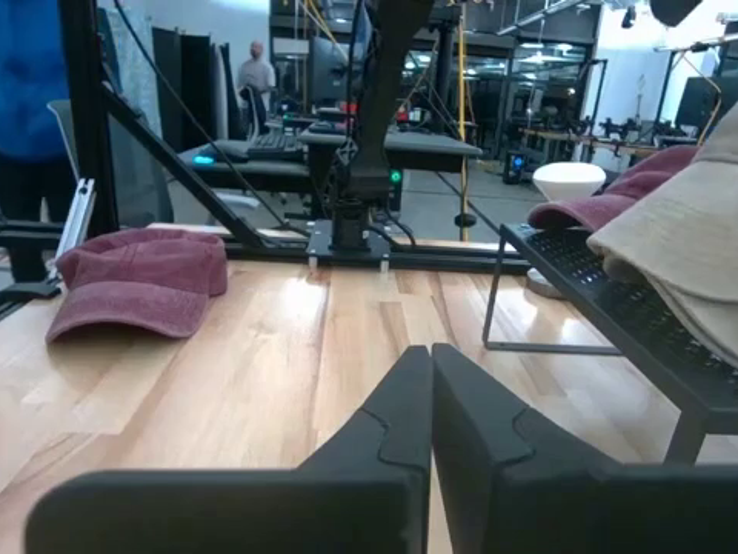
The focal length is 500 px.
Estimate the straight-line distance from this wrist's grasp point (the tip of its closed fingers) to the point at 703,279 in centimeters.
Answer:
20.7

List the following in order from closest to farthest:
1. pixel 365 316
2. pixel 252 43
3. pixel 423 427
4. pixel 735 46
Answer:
1. pixel 423 427
2. pixel 365 316
3. pixel 252 43
4. pixel 735 46

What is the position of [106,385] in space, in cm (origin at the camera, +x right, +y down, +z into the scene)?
(-22.2, 9.2, 42.7)

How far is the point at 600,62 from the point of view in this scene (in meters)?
4.30

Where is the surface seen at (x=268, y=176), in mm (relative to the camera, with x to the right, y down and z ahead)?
(-251, -252, 1258)

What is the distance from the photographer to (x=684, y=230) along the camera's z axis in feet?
0.88

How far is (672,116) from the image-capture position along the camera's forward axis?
4.19m

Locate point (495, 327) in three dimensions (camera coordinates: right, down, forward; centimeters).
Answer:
(15.2, 6.0, 59.2)

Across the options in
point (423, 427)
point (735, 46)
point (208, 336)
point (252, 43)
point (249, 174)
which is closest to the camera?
point (423, 427)

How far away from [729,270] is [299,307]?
17.78 inches

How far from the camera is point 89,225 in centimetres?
71.3

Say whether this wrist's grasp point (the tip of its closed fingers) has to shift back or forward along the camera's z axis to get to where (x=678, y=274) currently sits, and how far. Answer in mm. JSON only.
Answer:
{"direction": "forward", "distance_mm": 138}

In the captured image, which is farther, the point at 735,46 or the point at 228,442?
the point at 735,46

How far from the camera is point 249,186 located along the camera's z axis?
1206 mm

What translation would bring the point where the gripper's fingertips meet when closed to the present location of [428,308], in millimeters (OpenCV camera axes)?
(61, 21, 519)

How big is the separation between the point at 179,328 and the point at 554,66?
15.456 feet

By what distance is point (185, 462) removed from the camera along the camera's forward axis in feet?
1.14

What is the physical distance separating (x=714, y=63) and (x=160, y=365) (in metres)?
5.05

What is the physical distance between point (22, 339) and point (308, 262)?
1.223ft

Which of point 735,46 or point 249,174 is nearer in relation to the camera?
point 249,174

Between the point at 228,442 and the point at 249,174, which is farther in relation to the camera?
the point at 249,174

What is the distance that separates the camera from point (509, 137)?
14.948 ft

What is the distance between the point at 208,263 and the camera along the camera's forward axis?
0.59 metres

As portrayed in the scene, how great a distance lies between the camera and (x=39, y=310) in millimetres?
555

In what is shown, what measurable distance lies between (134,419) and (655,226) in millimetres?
386

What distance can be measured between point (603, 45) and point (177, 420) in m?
5.00

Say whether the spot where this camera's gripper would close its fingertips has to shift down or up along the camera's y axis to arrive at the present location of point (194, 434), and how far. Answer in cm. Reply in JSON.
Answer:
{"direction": "down", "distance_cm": 9.9}
